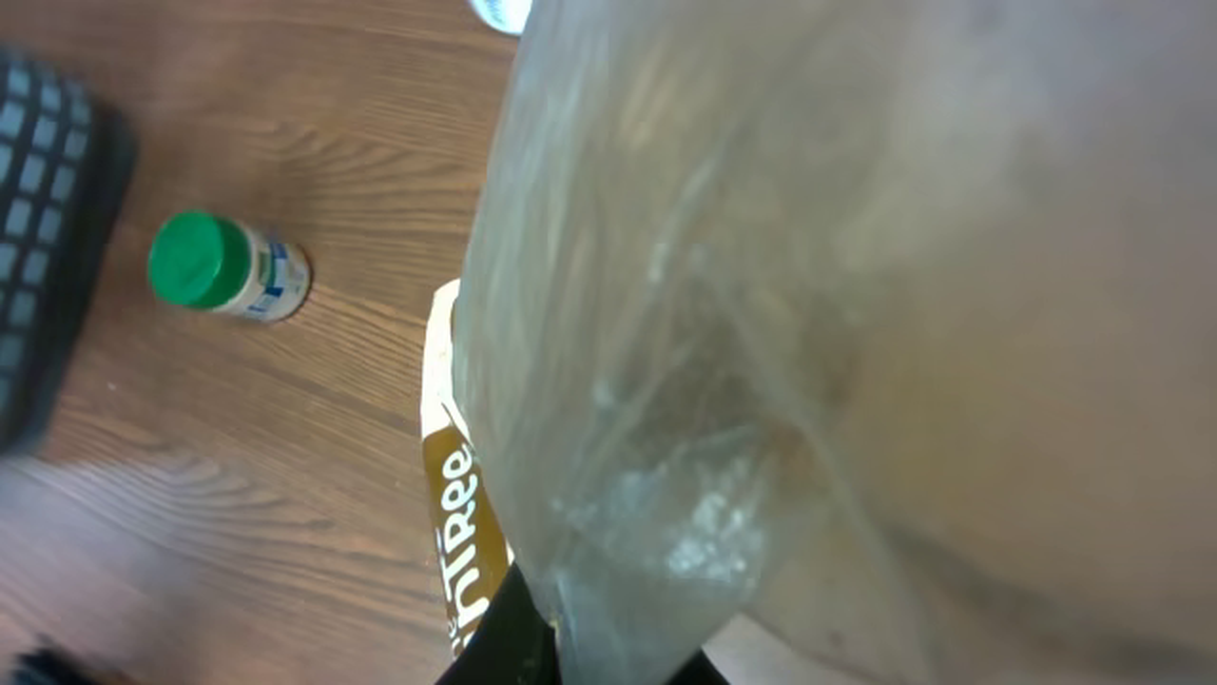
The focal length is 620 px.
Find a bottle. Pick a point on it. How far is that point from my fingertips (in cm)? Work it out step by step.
Where the fingertips would meet: at (601, 566), depth ≈ 9.5 cm
Bottle: at (221, 269), depth ≈ 40.7 cm
Forward = object depth − fingertip depth = 40.7 − 9.5 = 31.2 cm
Right of the fingertips ≈ -25.3 cm
Down from the fingertips ≈ -8.2 cm
Distance = √(forward² + right² + down²) = √(31.2² + (-25.3)² + (-8.2)²) = 41.0 cm
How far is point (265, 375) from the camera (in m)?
0.491
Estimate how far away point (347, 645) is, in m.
0.443
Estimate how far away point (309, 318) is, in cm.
48.4
